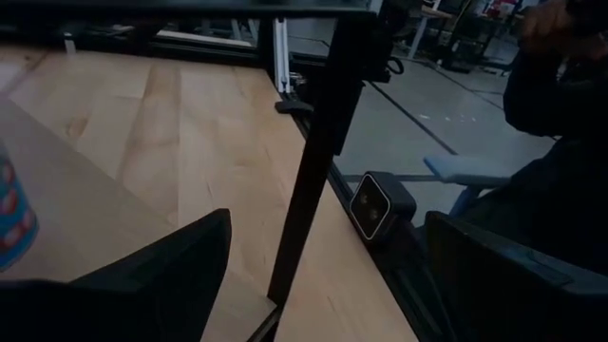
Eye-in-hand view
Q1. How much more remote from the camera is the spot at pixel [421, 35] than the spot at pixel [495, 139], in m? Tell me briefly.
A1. Estimated 1.76 m.

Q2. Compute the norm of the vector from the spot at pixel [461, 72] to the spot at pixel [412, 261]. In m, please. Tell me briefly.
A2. ~4.90 m

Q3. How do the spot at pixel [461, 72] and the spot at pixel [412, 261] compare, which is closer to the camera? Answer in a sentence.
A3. The spot at pixel [412, 261] is the nearer one.

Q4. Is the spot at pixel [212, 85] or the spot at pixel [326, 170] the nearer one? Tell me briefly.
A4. The spot at pixel [326, 170], I think.

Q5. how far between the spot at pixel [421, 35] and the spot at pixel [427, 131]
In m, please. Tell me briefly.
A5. About 2.65 m, straight-line.

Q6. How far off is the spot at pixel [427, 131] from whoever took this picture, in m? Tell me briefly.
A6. Approximately 2.63 m.

